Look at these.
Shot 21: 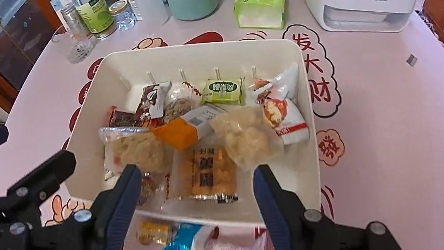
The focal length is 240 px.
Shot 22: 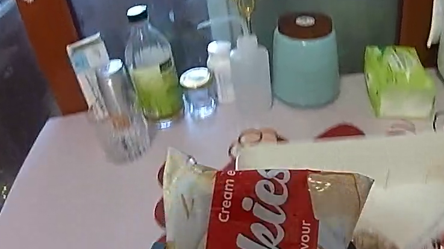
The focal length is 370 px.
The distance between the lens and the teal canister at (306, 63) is 21.7 inches.
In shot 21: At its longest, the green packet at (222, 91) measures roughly 2.4 inches.
